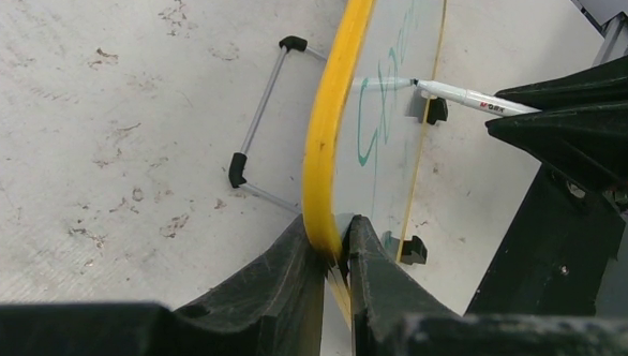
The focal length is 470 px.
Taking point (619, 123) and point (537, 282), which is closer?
point (619, 123)

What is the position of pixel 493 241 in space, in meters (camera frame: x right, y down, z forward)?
(0.175, 0.062, 0.439)

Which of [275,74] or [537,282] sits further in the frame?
[537,282]

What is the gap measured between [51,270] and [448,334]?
1.024 feet

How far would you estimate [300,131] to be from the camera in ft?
1.299

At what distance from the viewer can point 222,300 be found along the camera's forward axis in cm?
8.1

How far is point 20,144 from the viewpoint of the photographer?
309mm

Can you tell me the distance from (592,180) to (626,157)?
0.105 feet

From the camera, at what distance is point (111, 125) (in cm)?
33.5

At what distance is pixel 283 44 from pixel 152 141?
147 millimetres

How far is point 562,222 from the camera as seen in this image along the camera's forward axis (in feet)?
1.590

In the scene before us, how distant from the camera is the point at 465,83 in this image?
500 mm

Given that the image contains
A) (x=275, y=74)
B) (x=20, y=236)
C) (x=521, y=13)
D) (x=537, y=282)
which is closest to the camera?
(x=20, y=236)

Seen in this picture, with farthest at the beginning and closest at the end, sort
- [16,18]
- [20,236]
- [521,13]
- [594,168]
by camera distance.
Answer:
[521,13]
[16,18]
[20,236]
[594,168]

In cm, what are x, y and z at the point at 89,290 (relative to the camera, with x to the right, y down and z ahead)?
(-13.8, 6.9, 29.6)

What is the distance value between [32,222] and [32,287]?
0.040 metres

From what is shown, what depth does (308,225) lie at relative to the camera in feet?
0.372

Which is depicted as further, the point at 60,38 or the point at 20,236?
the point at 60,38

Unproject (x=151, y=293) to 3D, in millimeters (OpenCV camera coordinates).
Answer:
(-104, 75, 309)

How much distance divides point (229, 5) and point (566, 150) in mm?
298

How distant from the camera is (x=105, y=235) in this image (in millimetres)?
310

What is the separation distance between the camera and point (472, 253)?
1.390ft
